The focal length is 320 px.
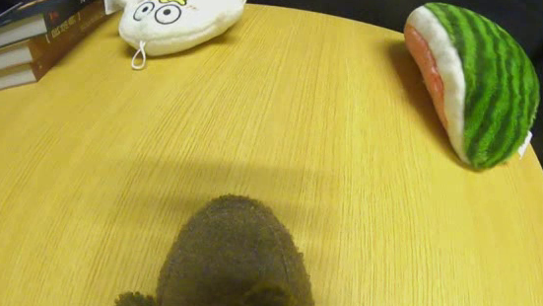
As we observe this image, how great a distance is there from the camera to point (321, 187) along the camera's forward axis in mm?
254

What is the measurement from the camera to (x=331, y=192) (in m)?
0.25

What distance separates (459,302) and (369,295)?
0.08 m

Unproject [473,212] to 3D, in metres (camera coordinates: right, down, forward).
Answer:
(0.183, 0.052, 0.250)

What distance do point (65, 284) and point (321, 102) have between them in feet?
0.98

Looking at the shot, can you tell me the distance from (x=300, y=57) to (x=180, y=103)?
172mm

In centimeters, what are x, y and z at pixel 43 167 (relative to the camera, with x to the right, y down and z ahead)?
(-21.7, -0.2, 25.7)

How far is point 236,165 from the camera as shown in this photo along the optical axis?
26.3 centimetres

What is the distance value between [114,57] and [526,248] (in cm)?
55.0

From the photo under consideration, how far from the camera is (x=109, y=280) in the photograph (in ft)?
0.60

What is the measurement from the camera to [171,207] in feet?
0.75

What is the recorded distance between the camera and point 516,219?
251 mm

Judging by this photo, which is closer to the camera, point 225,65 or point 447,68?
point 447,68

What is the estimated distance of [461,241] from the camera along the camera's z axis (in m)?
0.23

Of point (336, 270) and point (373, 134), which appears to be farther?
point (373, 134)

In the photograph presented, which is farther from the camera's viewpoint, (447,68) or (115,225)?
(447,68)

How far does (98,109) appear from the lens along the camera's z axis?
0.32 m

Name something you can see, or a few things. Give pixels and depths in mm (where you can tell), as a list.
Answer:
- white plush toy (179, 7): 341 mm
- watermelon-slice plush (482, 81): 257 mm
- stacked books (27, 44)
